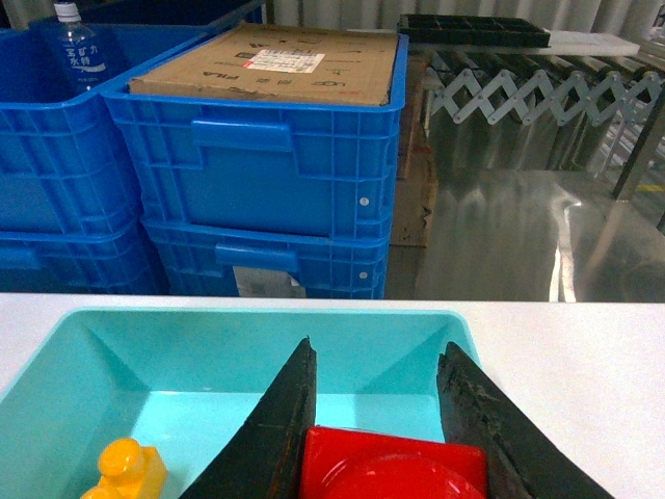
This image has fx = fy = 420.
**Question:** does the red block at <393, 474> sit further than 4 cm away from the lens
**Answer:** Yes

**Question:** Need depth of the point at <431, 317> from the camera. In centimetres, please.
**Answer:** That's 32.8 cm.

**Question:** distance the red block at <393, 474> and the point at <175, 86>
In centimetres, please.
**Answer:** Roughly 48.5 cm in a straight line.

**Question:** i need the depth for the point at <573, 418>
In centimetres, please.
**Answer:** I'd estimate 37.4 cm.

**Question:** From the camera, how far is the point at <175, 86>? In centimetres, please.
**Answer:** It's 45.3 cm away.

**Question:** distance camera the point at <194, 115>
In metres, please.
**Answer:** Estimated at 0.428 m.

